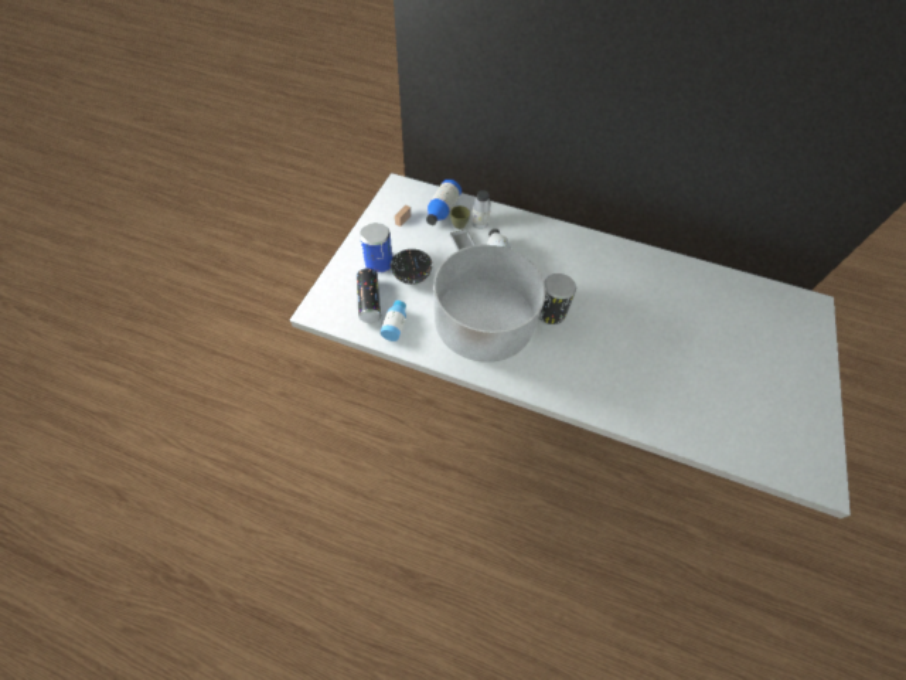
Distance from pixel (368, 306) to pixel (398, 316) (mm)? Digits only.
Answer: 72
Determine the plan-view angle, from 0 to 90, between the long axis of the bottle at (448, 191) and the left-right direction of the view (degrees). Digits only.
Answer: 67
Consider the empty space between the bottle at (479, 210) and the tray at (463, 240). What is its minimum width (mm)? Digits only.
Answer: 28
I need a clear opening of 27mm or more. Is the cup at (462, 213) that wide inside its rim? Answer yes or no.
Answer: Yes
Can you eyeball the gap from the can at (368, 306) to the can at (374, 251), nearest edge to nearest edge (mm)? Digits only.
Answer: 19
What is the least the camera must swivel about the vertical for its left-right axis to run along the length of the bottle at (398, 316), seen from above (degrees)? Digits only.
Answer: 78
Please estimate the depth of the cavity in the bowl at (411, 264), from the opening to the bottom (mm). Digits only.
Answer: 41
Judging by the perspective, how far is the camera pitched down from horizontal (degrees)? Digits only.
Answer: 57
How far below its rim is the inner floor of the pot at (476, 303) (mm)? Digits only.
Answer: 118
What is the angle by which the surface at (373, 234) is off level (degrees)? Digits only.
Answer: 1
